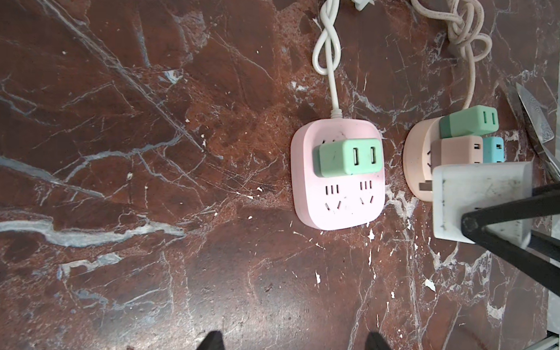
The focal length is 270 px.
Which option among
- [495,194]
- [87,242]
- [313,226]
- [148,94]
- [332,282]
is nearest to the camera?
[495,194]

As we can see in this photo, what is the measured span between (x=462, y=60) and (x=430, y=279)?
304 mm

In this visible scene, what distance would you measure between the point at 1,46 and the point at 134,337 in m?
0.20

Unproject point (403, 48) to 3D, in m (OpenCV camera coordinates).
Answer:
(0.156, -0.147, 0.339)

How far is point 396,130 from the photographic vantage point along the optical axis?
32.9 cm

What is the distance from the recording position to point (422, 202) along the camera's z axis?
1.138 feet

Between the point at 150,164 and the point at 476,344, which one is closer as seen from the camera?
the point at 150,164

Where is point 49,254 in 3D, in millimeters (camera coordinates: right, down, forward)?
(-153, 51, 187)

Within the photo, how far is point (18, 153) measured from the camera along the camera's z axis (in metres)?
0.18

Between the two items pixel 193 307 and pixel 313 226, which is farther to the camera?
pixel 313 226

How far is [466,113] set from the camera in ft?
0.95

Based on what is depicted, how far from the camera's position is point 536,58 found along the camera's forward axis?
0.50 meters

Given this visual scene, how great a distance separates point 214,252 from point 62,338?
0.11 metres

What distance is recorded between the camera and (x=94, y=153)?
20.0cm

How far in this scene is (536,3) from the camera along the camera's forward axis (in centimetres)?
49.7

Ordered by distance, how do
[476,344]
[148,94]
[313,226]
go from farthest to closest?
[476,344] → [313,226] → [148,94]

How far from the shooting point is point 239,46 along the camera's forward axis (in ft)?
0.81

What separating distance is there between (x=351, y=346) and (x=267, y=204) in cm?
18.5

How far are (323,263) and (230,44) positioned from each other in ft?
0.71

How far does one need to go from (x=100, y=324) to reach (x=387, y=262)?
0.949ft

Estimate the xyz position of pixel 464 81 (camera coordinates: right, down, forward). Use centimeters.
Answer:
(27.9, -13.0, 39.5)

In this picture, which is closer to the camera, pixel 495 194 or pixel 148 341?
pixel 495 194

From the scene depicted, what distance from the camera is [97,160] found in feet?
0.66
